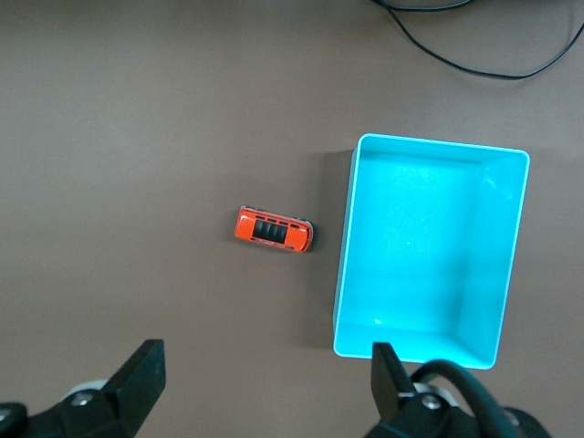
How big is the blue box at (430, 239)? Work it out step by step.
Real size ≈ 31.6 cm
Endpoints: (416, 362), (442, 141)
Size in the image = √((442 - 416)² + (362 - 141)²) = 223 px
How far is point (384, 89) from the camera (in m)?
0.570
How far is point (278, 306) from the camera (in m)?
0.607
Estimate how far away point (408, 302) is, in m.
0.603
